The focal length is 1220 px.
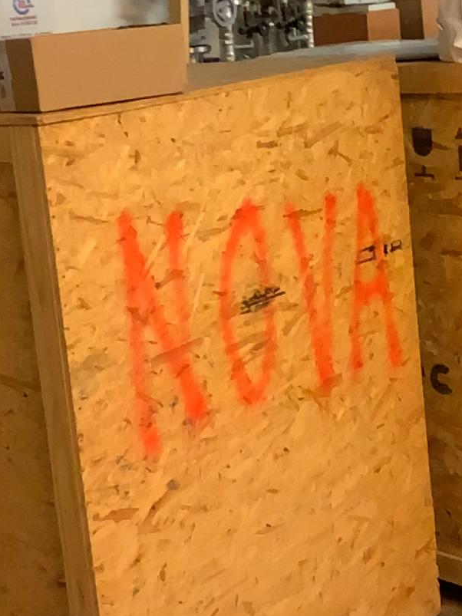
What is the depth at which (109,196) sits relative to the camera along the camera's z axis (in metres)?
1.99

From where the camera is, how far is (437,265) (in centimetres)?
284

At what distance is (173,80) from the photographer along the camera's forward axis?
2.10m

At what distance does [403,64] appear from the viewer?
2671 millimetres

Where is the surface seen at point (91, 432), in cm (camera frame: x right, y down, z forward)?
(-22, 20, 203)

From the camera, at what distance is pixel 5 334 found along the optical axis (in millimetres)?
2101

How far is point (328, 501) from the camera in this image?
257cm

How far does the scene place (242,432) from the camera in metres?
2.34

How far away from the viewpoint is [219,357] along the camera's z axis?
89.0 inches

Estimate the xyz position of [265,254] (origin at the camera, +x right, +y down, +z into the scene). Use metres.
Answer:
(0.06, -0.10, 2.34)

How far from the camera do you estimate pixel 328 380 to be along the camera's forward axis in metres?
2.55
